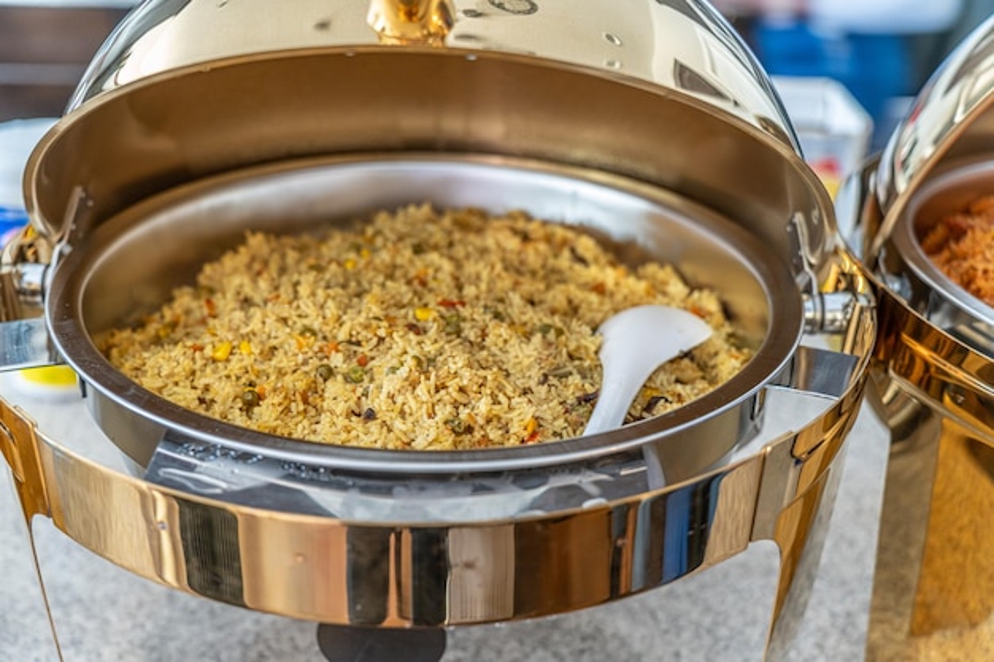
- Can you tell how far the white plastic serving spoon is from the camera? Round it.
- Around 81 centimetres.
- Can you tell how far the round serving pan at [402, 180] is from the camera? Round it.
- Around 95 centimetres.
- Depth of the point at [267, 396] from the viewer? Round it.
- Around 78 centimetres.
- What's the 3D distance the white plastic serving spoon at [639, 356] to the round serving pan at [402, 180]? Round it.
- Around 21 centimetres.
